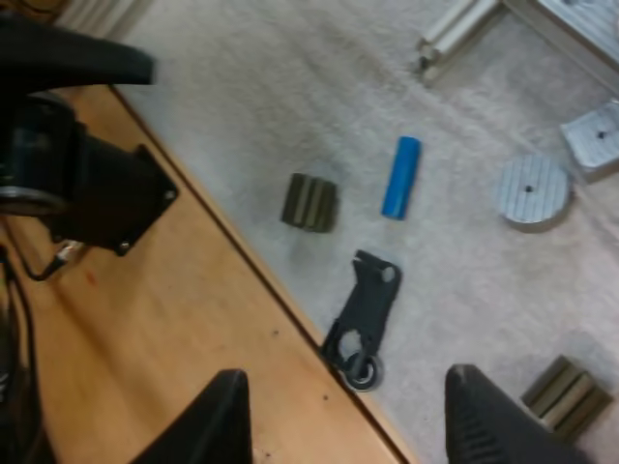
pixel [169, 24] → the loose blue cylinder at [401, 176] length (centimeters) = 33.2
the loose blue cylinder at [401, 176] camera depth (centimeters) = 46.3
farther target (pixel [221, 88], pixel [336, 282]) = pixel [221, 88]
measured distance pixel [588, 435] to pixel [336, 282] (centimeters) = 21.0
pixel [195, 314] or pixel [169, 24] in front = pixel [195, 314]
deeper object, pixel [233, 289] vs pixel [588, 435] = pixel [233, 289]
